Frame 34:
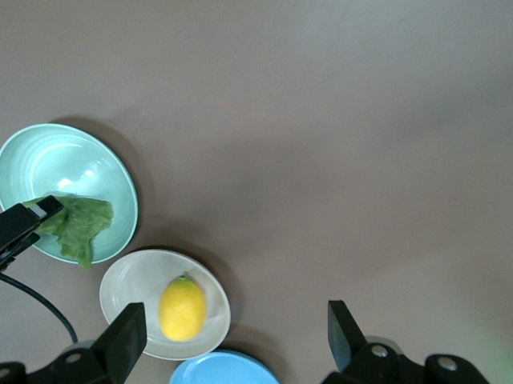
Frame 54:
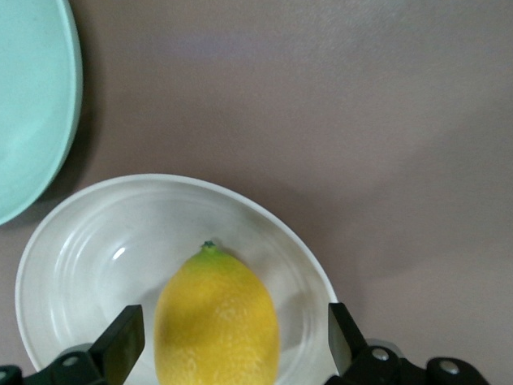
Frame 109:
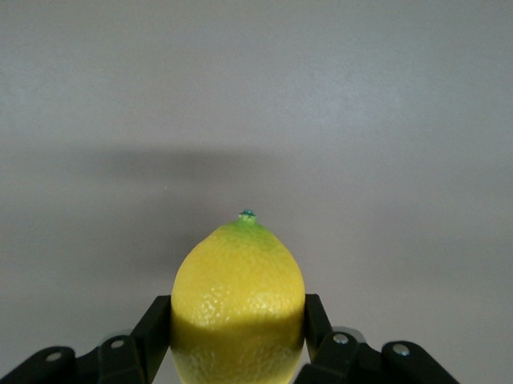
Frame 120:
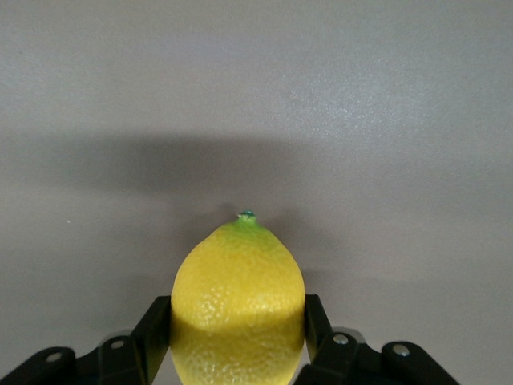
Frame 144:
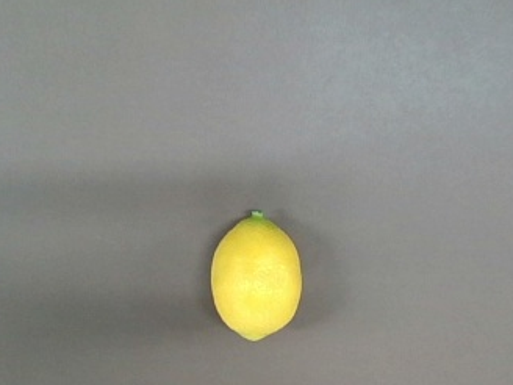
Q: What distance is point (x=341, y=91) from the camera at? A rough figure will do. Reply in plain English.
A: By my estimate, point (x=341, y=91) is 44 centimeters from the camera.
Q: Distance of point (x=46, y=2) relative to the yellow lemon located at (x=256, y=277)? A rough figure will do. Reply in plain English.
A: Measured point to point, the yellow lemon located at (x=256, y=277) and point (x=46, y=2) are 23 centimeters apart.
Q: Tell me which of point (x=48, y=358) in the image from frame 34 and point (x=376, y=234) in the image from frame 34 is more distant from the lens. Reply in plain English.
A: Comparing point (x=376, y=234) in the image from frame 34 and point (x=48, y=358) in the image from frame 34, the more distant object is point (x=48, y=358) in the image from frame 34.
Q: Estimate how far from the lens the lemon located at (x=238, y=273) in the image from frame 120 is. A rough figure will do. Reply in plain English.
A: The lemon located at (x=238, y=273) in the image from frame 120 lies at roughly 13 centimeters from the camera.
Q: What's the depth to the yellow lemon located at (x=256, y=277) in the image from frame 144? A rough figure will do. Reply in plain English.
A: The range from the camera to the yellow lemon located at (x=256, y=277) in the image from frame 144 is 42 centimeters.
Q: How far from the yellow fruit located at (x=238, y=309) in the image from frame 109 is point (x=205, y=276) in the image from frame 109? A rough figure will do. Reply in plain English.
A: Taking depth into account, point (x=205, y=276) in the image from frame 109 and the yellow fruit located at (x=238, y=309) in the image from frame 109 are 2 centimeters apart.
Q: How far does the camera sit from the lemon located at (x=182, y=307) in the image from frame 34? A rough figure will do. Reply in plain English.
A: The z-distance from the camera to the lemon located at (x=182, y=307) in the image from frame 34 is 39 centimeters.
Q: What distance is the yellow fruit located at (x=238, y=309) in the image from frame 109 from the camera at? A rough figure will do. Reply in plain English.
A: The depth of the yellow fruit located at (x=238, y=309) in the image from frame 109 is 12 centimeters.
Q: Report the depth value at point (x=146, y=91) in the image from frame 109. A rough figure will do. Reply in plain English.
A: Point (x=146, y=91) in the image from frame 109 appears at a camera distance of 30 centimeters.
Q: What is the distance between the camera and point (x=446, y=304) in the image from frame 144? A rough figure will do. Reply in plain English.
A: From where the picture was taken, point (x=446, y=304) in the image from frame 144 is about 45 centimeters away.
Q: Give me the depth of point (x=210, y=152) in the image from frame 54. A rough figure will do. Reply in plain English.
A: Along the camera's viewing axis, point (x=210, y=152) in the image from frame 54 is 17 centimeters out.
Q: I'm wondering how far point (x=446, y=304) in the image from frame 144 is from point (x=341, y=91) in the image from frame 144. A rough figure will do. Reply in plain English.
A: The straight-line distance between point (x=341, y=91) in the image from frame 144 and point (x=446, y=304) in the image from frame 144 is 18 centimeters.
